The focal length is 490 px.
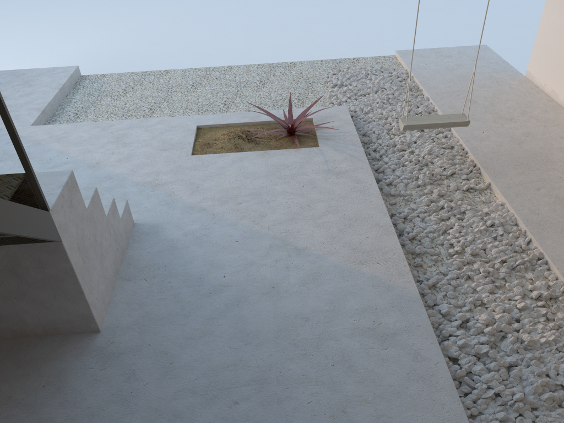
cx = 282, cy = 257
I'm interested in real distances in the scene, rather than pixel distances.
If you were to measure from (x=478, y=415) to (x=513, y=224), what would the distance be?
148 cm

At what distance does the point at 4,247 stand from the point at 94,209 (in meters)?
0.50

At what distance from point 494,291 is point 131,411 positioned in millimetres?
1978

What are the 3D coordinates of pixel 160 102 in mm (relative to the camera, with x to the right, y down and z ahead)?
(-1251, -1593, 4987)

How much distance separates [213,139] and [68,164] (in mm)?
1161

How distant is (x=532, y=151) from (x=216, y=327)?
9.41 ft

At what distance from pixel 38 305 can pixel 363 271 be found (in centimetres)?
166

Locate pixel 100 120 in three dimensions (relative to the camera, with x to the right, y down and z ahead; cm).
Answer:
(-176, -133, 471)

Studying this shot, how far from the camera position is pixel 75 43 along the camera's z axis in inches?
354

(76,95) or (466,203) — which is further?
(76,95)

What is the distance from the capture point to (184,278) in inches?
107

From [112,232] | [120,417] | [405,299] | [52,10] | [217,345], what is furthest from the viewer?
[52,10]

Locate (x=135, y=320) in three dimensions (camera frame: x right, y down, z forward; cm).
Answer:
(-75, 32, 249)

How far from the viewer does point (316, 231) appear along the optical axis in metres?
3.00

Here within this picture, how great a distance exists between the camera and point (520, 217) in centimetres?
312

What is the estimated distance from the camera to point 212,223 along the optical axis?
3.12 metres

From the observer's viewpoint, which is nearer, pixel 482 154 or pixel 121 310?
pixel 121 310

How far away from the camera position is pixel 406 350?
227cm

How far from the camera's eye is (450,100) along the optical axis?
456 centimetres

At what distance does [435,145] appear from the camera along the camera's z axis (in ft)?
12.9

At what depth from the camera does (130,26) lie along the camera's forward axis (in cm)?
971

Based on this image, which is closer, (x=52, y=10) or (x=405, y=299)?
(x=405, y=299)

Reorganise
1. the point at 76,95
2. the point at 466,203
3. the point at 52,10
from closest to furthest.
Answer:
the point at 466,203 → the point at 76,95 → the point at 52,10
